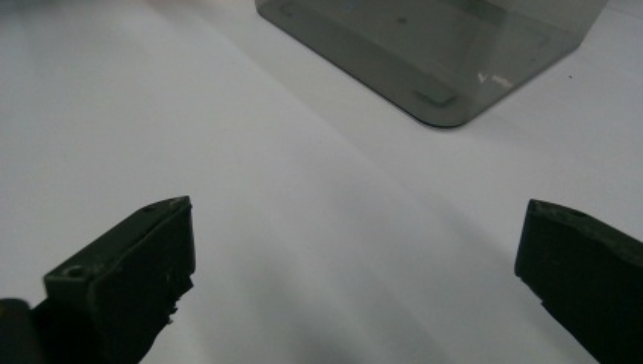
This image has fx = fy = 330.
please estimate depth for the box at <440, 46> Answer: around 24.9cm
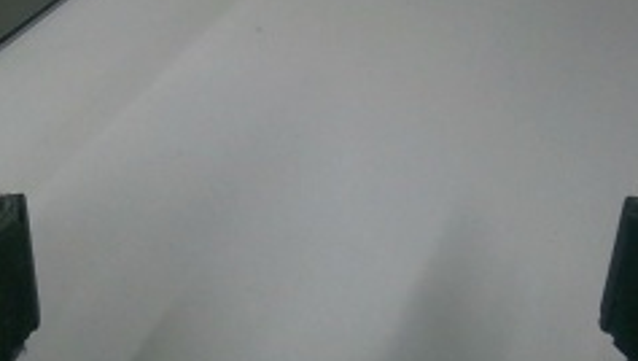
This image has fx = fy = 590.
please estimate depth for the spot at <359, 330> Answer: around 13.2cm
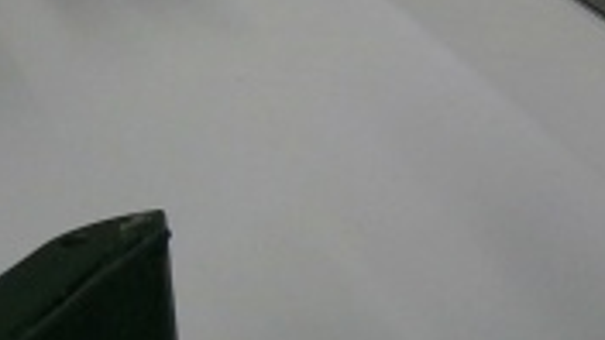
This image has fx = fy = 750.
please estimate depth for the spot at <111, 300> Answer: around 7.9cm
